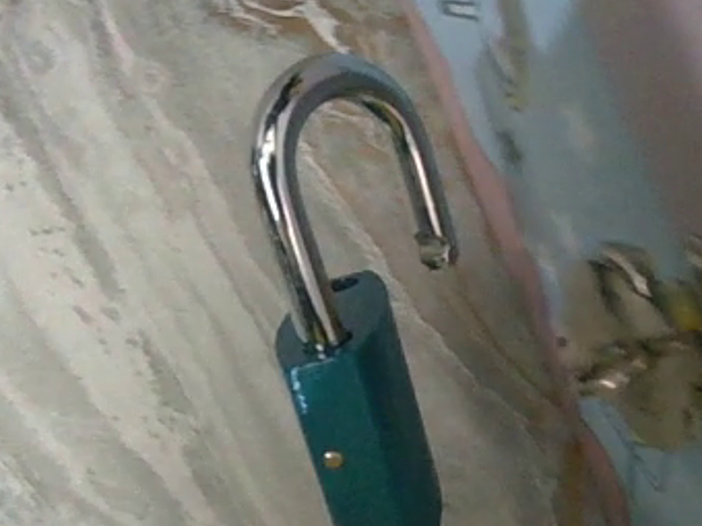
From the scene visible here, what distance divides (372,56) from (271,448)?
0.06 m

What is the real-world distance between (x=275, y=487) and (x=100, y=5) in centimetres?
7.8

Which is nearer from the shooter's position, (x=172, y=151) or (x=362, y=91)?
(x=362, y=91)

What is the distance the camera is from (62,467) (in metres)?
0.12

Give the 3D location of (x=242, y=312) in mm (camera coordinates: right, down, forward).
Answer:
(-16, 8, 124)

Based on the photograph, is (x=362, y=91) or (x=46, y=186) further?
(x=46, y=186)

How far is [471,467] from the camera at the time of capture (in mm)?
125

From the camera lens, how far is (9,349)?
0.397 feet

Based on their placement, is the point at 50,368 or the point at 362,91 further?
the point at 50,368

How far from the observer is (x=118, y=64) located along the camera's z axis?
0.12m

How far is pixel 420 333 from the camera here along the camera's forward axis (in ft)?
0.41

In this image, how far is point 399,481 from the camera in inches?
2.99

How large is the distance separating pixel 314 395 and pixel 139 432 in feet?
0.19

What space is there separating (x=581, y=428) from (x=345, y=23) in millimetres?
73

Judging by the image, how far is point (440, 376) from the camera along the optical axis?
125mm

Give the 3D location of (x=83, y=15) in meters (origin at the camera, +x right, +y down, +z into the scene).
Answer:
(-0.040, -0.037, 0.125)

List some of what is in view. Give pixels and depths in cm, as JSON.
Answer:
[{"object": "padlock", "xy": [368, 444], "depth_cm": 7.4}]

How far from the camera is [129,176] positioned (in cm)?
12.4
